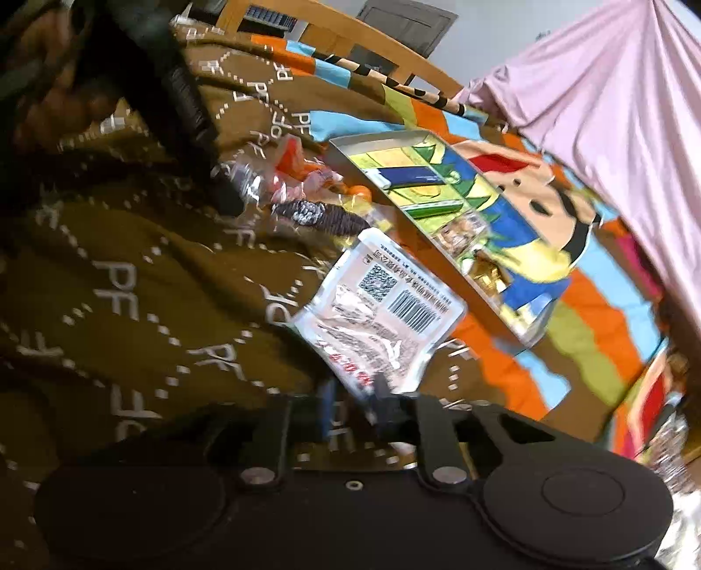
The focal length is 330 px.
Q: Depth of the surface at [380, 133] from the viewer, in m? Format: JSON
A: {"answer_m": 0.450}
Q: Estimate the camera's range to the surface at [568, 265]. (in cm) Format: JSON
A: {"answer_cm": 44.4}
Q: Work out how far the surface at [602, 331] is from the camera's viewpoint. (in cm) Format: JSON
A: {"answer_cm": 39.7}
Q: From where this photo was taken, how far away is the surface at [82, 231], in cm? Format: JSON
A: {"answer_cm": 13.7}
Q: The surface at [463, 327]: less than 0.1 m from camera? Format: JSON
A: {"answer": false}
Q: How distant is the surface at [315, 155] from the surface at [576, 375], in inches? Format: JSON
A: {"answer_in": 17.5}
